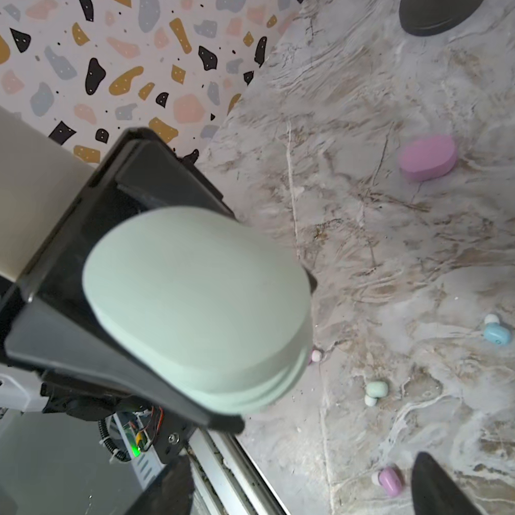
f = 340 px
For the TCP to aim directly at the pink case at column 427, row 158, the required in-plane correction is 138 millimeters to the right and 28 millimeters up.
For the TCP to aim directly at the pink earbud at column 389, row 482, the required in-plane correction is 77 millimeters to the right and 202 millimeters down.
The distance from the fingertips to the mint earbud at column 374, row 391 is 259 millimeters.
From the hand's current position, the blue earbud at column 495, row 334 is to the right.
To be level with the pink earbud at column 389, row 482, the gripper must still advance 136 millimeters.
